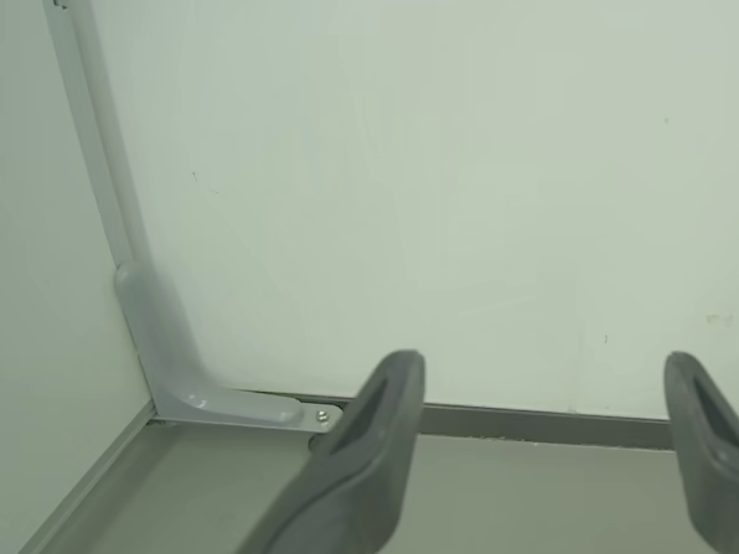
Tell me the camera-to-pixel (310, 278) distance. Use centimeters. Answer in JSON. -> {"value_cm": 70.5}
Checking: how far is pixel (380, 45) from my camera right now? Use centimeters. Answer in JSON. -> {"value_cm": 57.2}
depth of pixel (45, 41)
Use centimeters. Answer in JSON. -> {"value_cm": 58.4}
